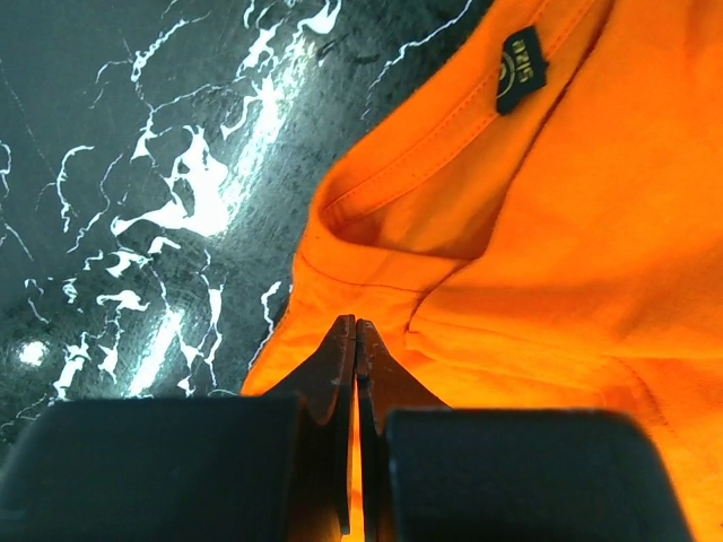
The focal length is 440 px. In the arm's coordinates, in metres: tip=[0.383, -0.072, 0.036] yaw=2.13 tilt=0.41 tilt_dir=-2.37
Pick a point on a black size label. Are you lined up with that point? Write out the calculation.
Black size label: pixel (523, 68)
Spot straight below the gripper: (360, 315)
Gap right in the picture ≈ 0.043 m
Gap up in the picture ≈ 0.082 m
Picture right, in the arm's axes = (cos(yaw), sin(yaw)) = (cos(2.13), sin(2.13)) = (-0.531, 0.848)
Picture up, in the arm's axes = (-sin(yaw), cos(yaw)) = (-0.848, -0.531)
Move = gap right * picture right + gap up * picture up = 0.043 * (-0.531, 0.848) + 0.082 * (-0.848, -0.531) = (-0.092, -0.007) m
Goal = tip + move = (0.383, -0.072) + (-0.092, -0.007) = (0.291, -0.079) m
Distance to move = sqrt((-0.092)^2 + (-0.007)^2) = 0.092 m
Lined up (within 0.02 m)? 0.092 >= 0.02, so no
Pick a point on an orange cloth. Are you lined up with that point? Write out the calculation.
Orange cloth: pixel (531, 253)
Spot straight below the gripper: (360, 315)
Gap right in the picture ≈ 0.054 m
Gap up in the picture ≈ 0.028 m
Picture right, in the arm's axes = (cos(yaw), sin(yaw)) = (cos(2.13), sin(2.13)) = (-0.531, 0.848)
Picture up, in the arm's axes = (-sin(yaw), cos(yaw)) = (-0.848, -0.531)
Move = gap right * picture right + gap up * picture up = 0.054 * (-0.531, 0.848) + 0.028 * (-0.848, -0.531) = (-0.052, 0.031) m
Goal = tip + move = (0.383, -0.072) + (-0.052, 0.031) = (0.331, -0.041) m
Distance to move = sqrt((-0.052)^2 + 0.031^2) = 0.061 m
Lined up (within 0.02 m)? 0.061 >= 0.02, so no
